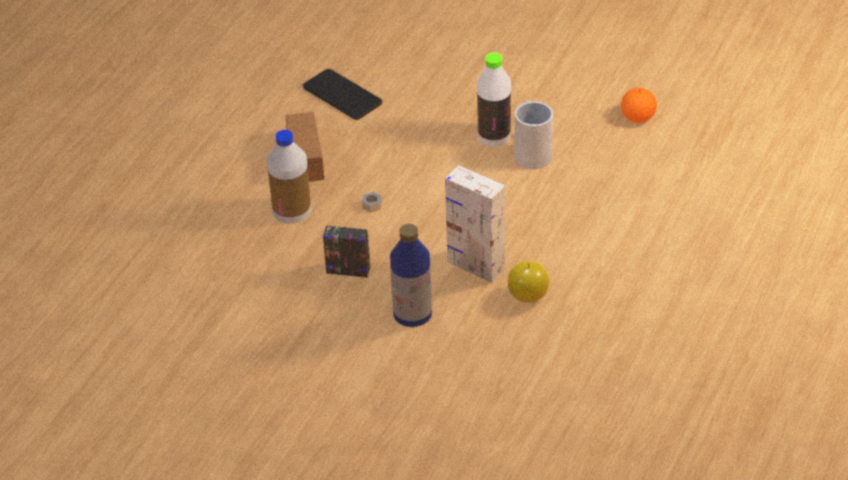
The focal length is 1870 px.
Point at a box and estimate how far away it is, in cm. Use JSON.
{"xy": [346, 251], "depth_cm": 313.1}
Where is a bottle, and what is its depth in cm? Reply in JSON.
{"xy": [411, 279], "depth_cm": 300.3}
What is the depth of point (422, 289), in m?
3.027
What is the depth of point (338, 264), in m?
3.155
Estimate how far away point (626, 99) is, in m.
3.415
